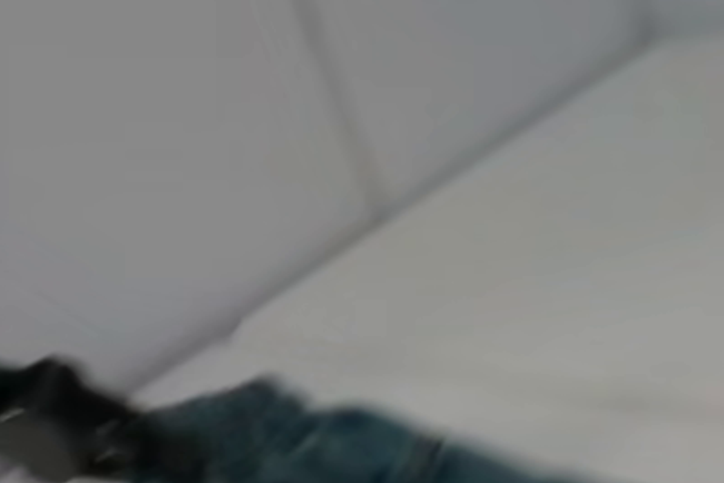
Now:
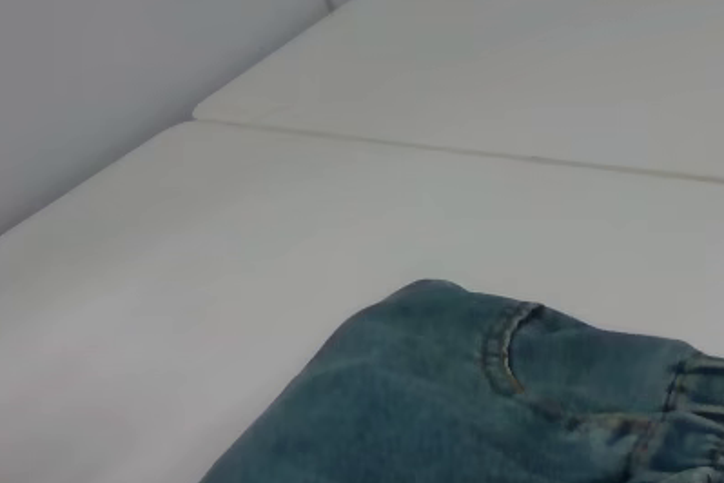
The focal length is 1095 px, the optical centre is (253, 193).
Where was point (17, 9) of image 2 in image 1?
[53, 228]
